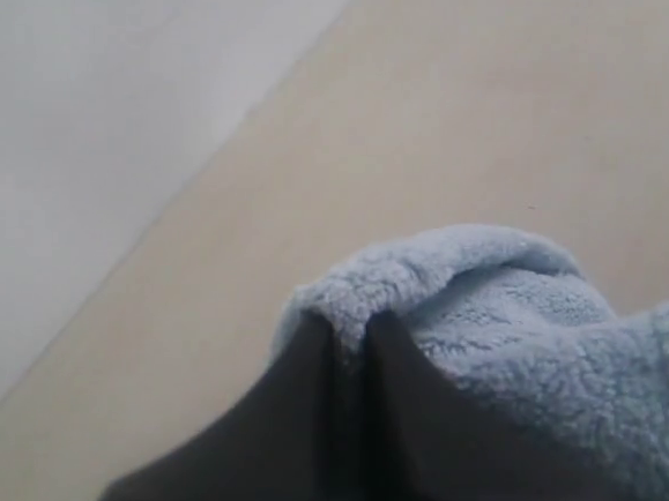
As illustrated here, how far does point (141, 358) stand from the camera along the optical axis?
1.831 ft

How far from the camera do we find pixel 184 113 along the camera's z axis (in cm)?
61.6

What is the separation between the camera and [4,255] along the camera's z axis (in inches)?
22.07

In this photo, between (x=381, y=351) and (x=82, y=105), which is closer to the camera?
(x=381, y=351)

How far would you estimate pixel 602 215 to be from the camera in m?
0.404

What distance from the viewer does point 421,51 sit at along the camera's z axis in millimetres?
577

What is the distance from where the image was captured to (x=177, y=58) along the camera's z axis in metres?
0.585

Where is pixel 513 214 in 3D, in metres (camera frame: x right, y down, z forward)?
(0.139, -0.028, 0.438)

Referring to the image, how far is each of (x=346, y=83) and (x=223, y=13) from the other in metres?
0.148

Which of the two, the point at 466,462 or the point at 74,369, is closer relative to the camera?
the point at 466,462

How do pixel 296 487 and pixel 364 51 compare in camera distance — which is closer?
pixel 296 487

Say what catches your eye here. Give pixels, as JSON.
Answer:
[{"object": "fluffy towel", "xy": [521, 328]}]

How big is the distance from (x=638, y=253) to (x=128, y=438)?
44.0 cm

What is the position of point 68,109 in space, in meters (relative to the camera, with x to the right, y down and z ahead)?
(-0.249, -0.133, 0.537)

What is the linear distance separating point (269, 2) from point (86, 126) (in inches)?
9.51

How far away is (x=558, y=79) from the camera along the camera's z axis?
478 millimetres

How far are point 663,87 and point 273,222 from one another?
0.352m

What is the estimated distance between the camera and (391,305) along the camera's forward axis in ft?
0.405
